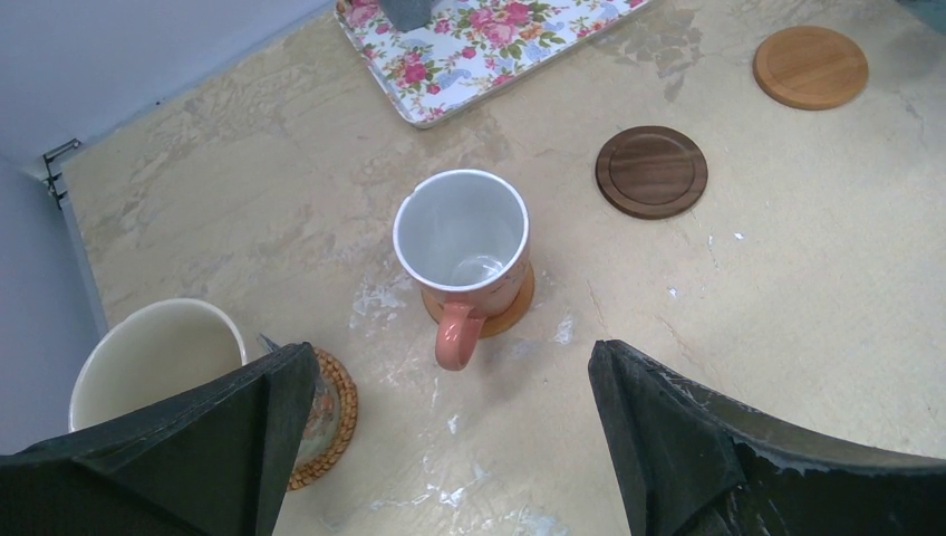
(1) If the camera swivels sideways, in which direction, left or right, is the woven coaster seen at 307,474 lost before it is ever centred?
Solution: Right
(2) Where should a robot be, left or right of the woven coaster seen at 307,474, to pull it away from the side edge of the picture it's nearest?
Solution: Right
